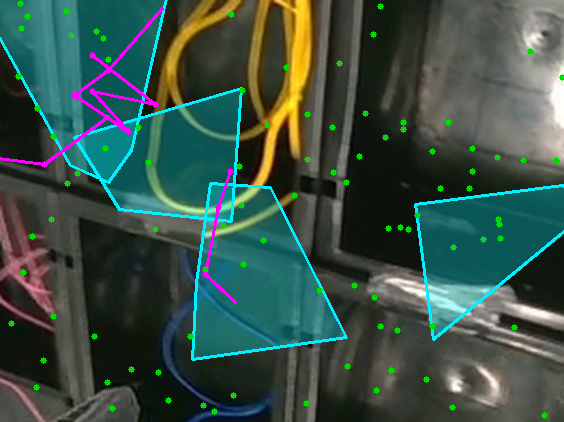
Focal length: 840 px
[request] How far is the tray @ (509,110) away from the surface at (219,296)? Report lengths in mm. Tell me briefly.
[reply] Best guess: 192mm.
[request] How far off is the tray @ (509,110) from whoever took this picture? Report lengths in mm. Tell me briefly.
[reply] Depth: 360mm.
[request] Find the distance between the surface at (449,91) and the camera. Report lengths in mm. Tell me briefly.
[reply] Somewhere near 368mm.
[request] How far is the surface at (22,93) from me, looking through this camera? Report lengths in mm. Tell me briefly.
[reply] About 472mm from the camera.
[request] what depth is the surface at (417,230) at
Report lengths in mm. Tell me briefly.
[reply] Somewhere near 356mm.
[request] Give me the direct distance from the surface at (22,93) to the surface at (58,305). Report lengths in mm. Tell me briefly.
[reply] Just about 128mm.
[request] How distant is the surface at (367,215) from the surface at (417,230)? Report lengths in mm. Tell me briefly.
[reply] roughly 23mm
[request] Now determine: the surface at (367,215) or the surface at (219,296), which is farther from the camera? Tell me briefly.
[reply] The surface at (219,296).
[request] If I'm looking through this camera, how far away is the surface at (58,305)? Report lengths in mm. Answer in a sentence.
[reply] It's about 412mm away.
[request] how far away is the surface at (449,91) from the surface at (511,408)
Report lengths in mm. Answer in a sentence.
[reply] My estimate is 162mm.
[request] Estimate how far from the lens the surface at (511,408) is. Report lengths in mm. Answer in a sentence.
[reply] It's roughly 409mm from the lens.
